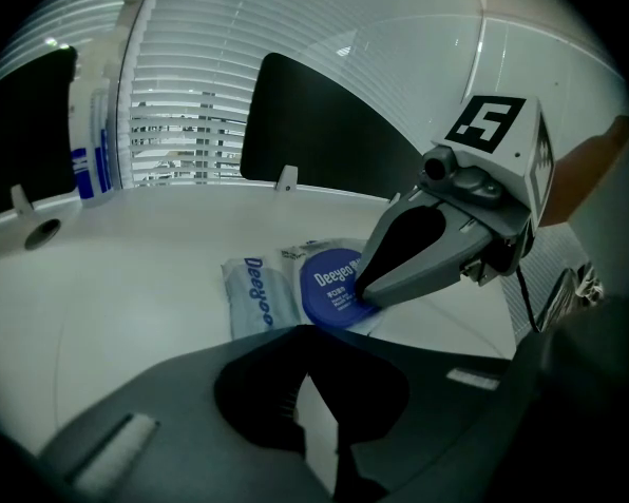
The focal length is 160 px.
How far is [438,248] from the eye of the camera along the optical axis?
8.9 cm

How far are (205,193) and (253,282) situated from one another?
8.15 inches

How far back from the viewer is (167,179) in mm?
210

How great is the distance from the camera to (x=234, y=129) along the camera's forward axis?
0.224 meters

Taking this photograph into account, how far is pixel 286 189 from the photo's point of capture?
33.4 centimetres

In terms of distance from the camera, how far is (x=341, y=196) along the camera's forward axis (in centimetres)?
43.8

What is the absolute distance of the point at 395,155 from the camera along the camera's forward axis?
47.3 centimetres

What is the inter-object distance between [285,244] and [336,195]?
29.9 cm

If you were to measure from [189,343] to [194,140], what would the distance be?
318 millimetres

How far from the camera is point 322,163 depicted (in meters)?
0.351

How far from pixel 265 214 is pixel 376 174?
1.429ft

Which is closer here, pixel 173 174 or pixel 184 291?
pixel 184 291

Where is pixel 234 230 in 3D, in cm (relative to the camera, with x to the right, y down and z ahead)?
(-9.4, -2.5, 17.4)

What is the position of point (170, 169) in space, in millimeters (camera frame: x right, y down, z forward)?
(-260, -150, 206)

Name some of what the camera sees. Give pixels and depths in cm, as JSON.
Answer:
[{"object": "wet wipes pack", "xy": [256, 297], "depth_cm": 10.7}]

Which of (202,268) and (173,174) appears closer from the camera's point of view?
(202,268)

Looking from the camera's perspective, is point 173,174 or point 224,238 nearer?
point 224,238

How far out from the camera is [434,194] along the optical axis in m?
0.112
